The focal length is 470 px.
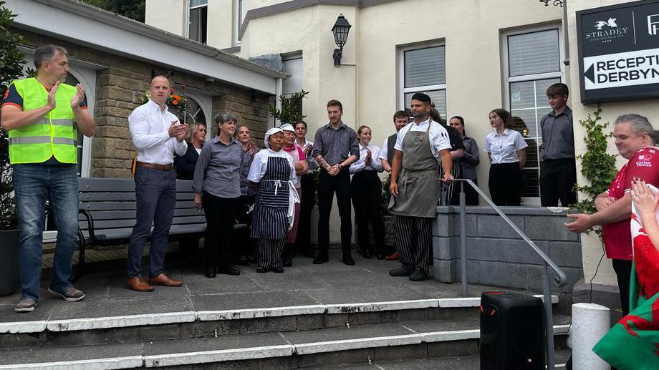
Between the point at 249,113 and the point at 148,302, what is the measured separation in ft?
14.8

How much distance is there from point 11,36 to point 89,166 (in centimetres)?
217

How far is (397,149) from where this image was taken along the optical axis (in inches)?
205

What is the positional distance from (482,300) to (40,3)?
513 centimetres

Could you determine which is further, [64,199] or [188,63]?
[188,63]

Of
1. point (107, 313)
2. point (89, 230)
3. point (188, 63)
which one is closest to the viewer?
point (107, 313)

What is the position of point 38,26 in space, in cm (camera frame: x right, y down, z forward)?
(-302, -164, 486)

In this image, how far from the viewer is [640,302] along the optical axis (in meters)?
2.31

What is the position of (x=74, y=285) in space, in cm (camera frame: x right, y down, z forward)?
(-232, 92, 427)

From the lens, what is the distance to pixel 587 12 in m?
4.02

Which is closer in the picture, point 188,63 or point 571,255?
point 571,255

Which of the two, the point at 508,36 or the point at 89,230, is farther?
the point at 508,36

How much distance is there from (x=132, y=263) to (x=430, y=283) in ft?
9.45

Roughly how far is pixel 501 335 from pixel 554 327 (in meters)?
1.29

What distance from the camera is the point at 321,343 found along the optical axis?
3205 mm

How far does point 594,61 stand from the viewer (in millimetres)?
3977

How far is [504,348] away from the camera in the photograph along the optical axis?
109 inches

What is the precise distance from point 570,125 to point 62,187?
4.96 m

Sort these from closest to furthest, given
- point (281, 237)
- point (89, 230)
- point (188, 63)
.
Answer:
point (89, 230) < point (281, 237) < point (188, 63)

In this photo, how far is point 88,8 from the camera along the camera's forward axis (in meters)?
5.22

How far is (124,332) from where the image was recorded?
318 centimetres

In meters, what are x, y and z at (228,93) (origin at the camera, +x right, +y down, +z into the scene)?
(-1.58, -1.44, 7.36)

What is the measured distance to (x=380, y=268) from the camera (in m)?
5.59
